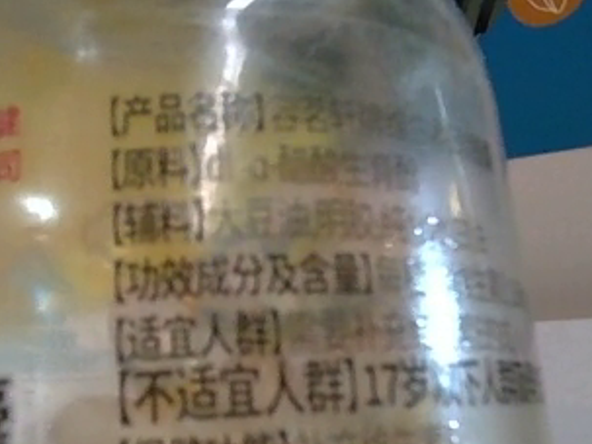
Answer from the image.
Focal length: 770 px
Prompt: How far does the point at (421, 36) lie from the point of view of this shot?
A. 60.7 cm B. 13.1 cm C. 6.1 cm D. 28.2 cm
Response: C. 6.1 cm

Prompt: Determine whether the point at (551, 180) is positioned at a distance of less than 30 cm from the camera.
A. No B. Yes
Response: A. No

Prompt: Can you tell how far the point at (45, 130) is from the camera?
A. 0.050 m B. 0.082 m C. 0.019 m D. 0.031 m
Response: A. 0.050 m

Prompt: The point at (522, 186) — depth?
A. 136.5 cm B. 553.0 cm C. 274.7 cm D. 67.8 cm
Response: D. 67.8 cm

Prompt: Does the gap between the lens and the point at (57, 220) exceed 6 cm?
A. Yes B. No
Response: B. No

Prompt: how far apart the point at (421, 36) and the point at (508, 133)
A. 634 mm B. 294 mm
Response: A. 634 mm

